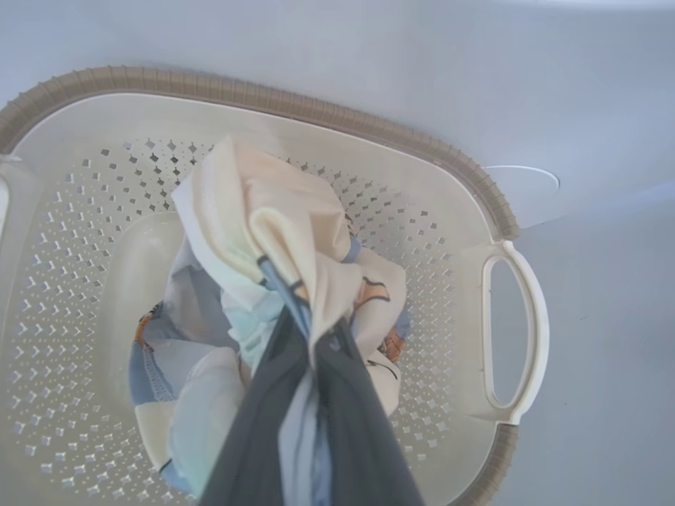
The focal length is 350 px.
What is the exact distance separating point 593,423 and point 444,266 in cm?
33.4

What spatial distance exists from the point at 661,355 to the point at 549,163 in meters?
0.41

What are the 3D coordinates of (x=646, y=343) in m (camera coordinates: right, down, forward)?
(0.427, 0.125, 0.479)

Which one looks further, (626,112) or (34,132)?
(626,112)

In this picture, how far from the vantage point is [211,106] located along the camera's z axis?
0.19m

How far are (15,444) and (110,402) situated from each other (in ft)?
0.28

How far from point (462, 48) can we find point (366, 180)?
0.374ft

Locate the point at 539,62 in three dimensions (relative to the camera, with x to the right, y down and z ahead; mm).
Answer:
(102, -96, 172)

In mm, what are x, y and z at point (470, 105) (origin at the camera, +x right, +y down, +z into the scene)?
(80, -89, 208)

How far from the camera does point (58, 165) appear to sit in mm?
183

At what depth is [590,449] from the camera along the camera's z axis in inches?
15.83

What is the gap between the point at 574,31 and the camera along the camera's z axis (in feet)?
0.50

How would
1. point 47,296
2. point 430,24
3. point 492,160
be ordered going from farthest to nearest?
point 492,160
point 47,296
point 430,24

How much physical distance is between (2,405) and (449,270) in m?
0.28

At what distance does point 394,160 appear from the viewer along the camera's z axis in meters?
0.24

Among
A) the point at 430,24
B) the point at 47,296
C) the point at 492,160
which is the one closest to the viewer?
the point at 430,24

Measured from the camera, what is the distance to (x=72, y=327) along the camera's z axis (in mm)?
227

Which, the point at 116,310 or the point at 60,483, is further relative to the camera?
the point at 116,310

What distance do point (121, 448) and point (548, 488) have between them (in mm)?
417

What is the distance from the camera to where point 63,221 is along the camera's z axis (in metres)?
0.21

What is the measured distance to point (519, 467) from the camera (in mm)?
364

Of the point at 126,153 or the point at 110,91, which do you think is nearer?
the point at 110,91

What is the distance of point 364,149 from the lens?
231 millimetres
